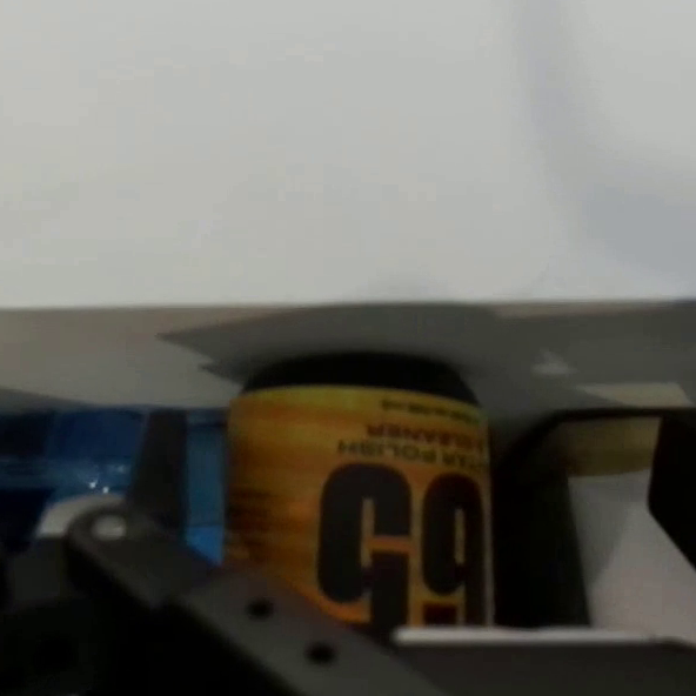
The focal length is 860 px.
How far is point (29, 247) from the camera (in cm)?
12.7
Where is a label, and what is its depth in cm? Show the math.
Pixel: (355, 457)
Opposite edges: (227, 510), (488, 510)
Apparent span = 488 - 227 = 261 px
True span ≈ 4.4 cm
Distance from the camera = focal length × true span / apparent span = 860 × 4.4 / 261 = 14.5 cm
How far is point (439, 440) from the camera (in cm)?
14.1
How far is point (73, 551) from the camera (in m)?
0.111
